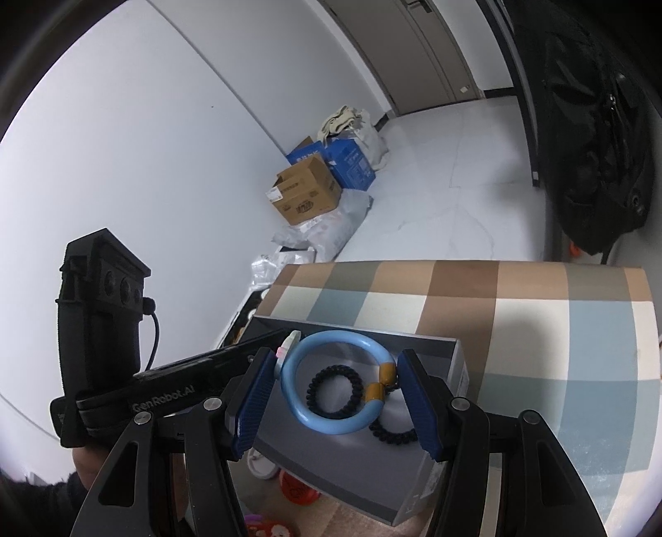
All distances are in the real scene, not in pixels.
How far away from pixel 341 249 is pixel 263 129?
757 millimetres

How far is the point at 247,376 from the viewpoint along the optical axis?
0.089 meters

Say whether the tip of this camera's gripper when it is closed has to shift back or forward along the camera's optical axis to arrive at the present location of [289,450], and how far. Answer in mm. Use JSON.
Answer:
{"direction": "forward", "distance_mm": 53}

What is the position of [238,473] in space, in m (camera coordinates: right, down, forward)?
(-0.098, 0.184, 0.189)

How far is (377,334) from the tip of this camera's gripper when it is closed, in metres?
0.029

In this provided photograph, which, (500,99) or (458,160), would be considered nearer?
(458,160)

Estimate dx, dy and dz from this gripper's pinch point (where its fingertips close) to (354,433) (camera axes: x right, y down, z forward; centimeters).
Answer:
(1.1, 7.3, 3.9)

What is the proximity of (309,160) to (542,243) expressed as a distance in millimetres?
964

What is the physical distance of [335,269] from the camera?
1.016 feet

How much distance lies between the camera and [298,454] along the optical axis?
6.91 inches

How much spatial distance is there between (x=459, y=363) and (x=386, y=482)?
0.097 m

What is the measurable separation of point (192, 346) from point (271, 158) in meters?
0.970

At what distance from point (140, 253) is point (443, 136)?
172.1 cm

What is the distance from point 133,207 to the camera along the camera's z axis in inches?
27.18

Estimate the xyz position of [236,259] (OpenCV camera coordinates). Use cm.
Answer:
(-44.8, -12.2, 106.1)

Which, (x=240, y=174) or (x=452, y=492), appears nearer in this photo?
(x=452, y=492)

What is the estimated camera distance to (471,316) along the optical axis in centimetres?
18.1

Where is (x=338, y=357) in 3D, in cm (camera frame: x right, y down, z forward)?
(0.0, 6.2, 22.1)

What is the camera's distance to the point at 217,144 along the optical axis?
912 millimetres

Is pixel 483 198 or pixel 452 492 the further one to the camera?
pixel 483 198

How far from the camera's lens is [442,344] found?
123 mm

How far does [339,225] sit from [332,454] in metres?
0.961

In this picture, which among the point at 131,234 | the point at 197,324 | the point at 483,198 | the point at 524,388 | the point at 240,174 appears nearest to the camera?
the point at 524,388

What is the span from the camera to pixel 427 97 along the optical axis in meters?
1.695

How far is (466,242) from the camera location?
760 millimetres

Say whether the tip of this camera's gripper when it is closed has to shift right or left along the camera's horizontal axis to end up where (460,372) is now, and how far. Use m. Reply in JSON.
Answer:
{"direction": "right", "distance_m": 0.064}

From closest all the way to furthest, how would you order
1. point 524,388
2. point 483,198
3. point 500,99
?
point 524,388, point 483,198, point 500,99
